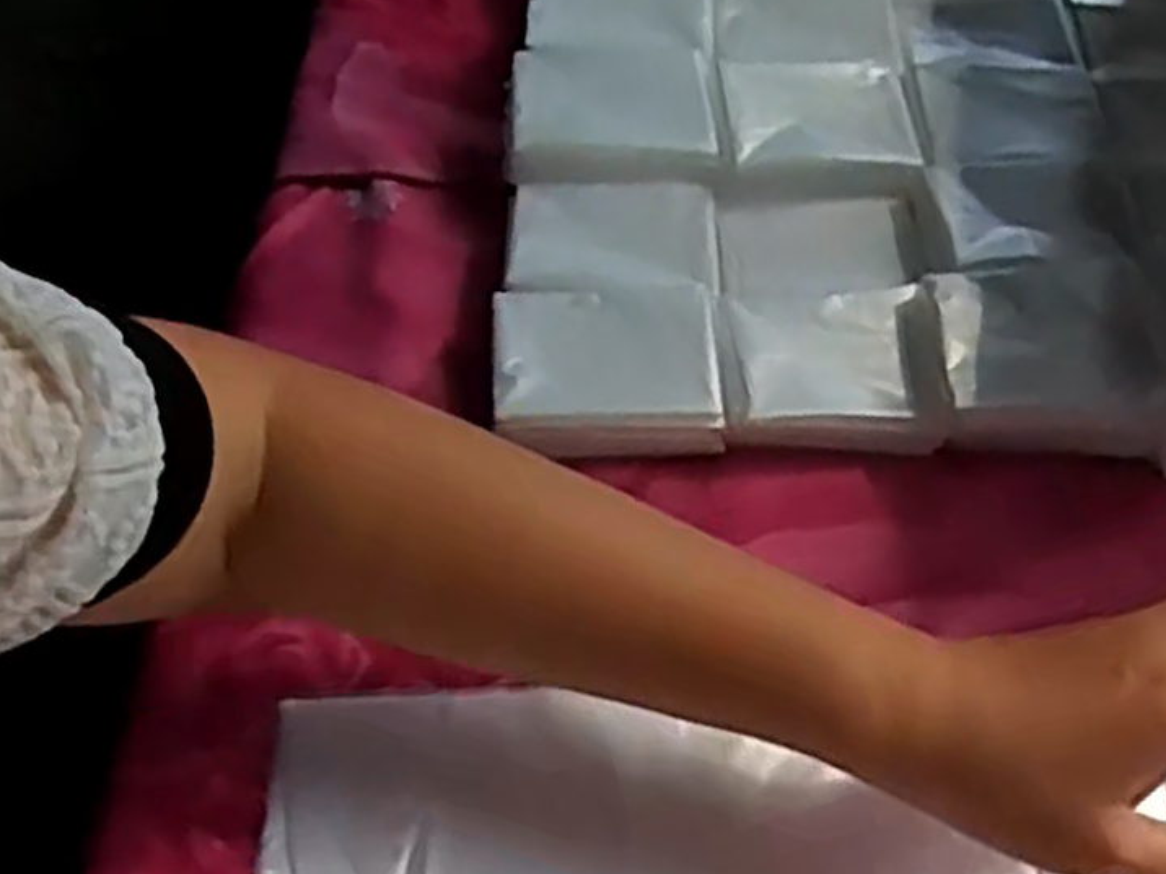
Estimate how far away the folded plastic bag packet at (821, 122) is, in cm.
58.1
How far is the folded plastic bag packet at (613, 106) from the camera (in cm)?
56.6
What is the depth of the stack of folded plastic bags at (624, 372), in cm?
50.5
